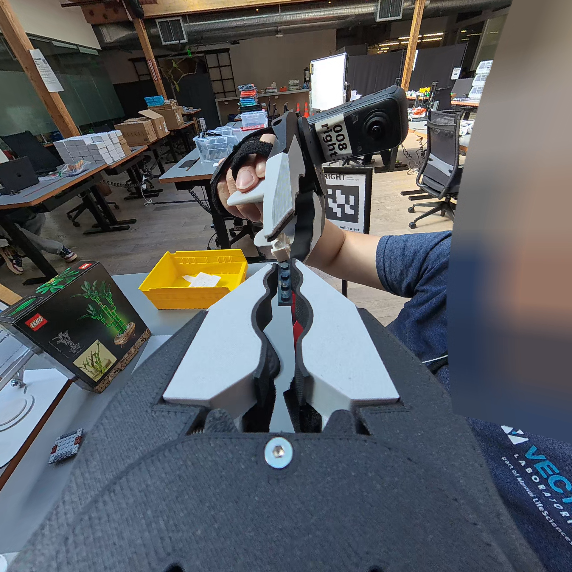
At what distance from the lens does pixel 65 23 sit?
4976mm

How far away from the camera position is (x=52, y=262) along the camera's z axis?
2.627 m

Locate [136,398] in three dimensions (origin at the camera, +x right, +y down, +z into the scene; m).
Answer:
(-0.040, 0.030, 0.065)

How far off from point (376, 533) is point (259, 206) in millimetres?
225

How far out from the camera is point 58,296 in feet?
1.587

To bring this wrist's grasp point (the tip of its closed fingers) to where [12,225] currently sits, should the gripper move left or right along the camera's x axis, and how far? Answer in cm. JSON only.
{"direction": "left", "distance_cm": 223.0}

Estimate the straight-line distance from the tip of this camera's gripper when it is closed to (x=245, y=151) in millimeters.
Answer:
108

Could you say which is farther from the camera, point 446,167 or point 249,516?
point 446,167

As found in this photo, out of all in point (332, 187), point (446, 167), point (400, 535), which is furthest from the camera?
point (446, 167)

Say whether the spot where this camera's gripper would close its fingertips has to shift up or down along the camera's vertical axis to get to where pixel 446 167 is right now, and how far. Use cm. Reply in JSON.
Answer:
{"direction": "up", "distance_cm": 103.7}

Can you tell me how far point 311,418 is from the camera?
0.479 metres

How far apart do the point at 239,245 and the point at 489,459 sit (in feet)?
8.038

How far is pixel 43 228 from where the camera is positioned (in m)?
3.414

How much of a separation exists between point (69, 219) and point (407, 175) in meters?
5.061

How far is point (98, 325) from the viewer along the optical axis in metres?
0.566

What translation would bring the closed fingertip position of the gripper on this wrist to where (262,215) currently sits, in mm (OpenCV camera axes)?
(-23, -56, 87)

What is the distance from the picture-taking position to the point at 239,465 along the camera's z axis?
0.048m

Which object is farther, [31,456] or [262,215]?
[31,456]

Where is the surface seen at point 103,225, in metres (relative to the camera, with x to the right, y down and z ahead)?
(-2.376, -0.795, 3.130)

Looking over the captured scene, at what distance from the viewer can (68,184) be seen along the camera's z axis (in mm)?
2145

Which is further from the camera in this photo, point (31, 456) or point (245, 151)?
point (31, 456)

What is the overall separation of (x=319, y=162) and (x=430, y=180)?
8.817 ft

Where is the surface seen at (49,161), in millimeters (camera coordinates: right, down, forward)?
(-3085, -1619, 3124)

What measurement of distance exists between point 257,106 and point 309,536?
533.1 centimetres

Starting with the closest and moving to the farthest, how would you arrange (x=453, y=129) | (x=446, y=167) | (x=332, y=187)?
(x=332, y=187)
(x=453, y=129)
(x=446, y=167)

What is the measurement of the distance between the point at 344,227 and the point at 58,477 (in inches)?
42.86

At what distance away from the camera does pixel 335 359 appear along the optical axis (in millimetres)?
75
